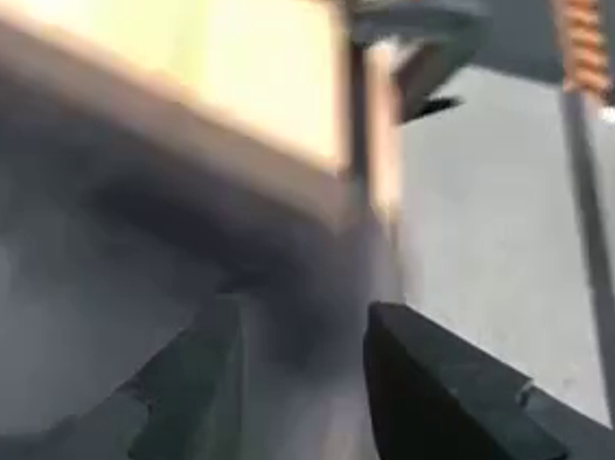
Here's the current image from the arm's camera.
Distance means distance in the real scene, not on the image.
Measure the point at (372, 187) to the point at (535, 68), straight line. 1420 millimeters
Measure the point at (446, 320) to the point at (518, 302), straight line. 171 millimeters
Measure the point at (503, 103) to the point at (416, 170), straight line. 313 millimeters
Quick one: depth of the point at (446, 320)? 1304 millimeters
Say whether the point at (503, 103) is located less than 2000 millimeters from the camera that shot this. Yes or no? Yes
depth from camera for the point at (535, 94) 1613 millimeters
